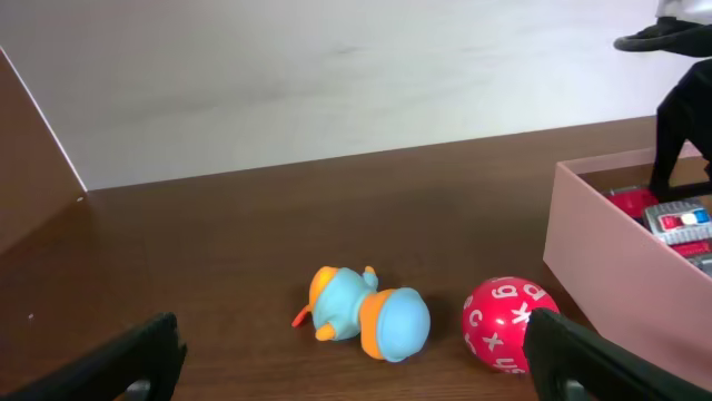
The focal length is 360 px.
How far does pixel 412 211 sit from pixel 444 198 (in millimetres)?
48

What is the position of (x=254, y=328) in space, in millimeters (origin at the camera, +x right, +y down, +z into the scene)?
(-93, 113, 322)

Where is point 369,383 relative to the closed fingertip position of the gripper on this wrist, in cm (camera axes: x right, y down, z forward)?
(0.9, 9.8, 16.5)

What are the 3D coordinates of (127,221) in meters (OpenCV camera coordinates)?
(-0.348, 0.030, 0.541)

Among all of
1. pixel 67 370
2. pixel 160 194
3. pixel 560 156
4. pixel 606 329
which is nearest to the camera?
pixel 67 370

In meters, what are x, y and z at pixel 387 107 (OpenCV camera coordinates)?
(0.048, -0.152, 0.586)

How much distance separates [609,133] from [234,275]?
1.863 ft

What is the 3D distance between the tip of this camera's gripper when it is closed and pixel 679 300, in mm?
198

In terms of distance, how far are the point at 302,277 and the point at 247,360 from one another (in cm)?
9.8

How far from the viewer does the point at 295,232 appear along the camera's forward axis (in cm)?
44.5

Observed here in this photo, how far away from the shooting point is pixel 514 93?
570 millimetres

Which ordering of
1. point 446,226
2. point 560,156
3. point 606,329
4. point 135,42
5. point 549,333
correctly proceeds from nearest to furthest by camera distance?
point 549,333, point 606,329, point 446,226, point 560,156, point 135,42

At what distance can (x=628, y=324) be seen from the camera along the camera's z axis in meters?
0.234

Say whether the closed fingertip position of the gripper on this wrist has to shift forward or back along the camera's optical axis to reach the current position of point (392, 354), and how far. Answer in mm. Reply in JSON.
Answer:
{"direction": "forward", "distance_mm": 155}

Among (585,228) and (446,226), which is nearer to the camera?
(585,228)

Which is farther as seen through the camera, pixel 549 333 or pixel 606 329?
pixel 606 329

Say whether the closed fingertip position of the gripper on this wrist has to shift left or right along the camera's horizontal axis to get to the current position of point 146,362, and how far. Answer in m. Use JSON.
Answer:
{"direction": "left", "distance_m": 0.046}

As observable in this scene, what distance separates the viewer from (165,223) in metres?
0.518

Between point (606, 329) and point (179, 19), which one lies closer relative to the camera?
point (606, 329)

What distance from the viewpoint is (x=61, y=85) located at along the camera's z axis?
0.580 metres

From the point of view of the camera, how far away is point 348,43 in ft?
1.777

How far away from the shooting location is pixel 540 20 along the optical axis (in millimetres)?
521

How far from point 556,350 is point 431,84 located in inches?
21.12

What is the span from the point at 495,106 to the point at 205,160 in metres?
0.502

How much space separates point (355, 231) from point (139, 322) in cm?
24.0

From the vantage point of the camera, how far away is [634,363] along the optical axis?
64 mm

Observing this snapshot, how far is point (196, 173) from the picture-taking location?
2.125ft
